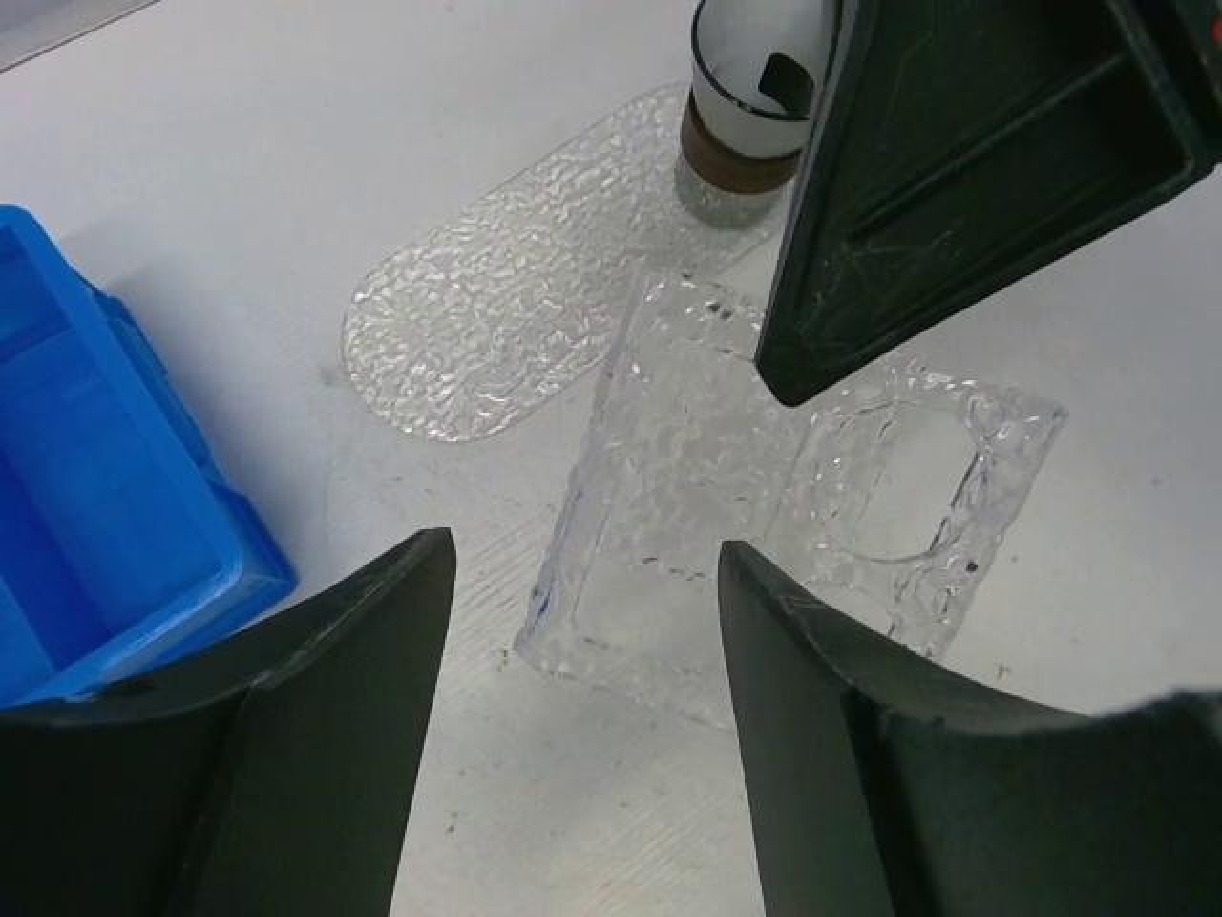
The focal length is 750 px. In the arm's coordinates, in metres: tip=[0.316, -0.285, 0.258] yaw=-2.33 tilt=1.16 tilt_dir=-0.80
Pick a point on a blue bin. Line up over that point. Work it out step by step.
Blue bin: pixel (138, 558)
Going straight down, the gripper lands at: (552, 625)
Offset right in the image ~ -0.205 m
Offset up in the image ~ 0.027 m
Image right, in the arm's axes = (cos(yaw), sin(yaw)) = (cos(-2.33), sin(-2.33)) = (-0.688, -0.725)
Image up, in the arm's axes = (-sin(yaw), cos(yaw)) = (0.725, -0.688)
Move = offset right * image right + offset up * image up = -0.205 * (-0.688, -0.725) + 0.027 * (0.725, -0.688) = (0.161, 0.130) m
New position = tip + move = (0.316, -0.285) + (0.161, 0.130) = (0.477, -0.155) m
Distance to move = sqrt(0.161**2 + 0.130**2) = 0.207 m
Lined up before moving (within 0.02 m)? 0.207 >= 0.02, so no
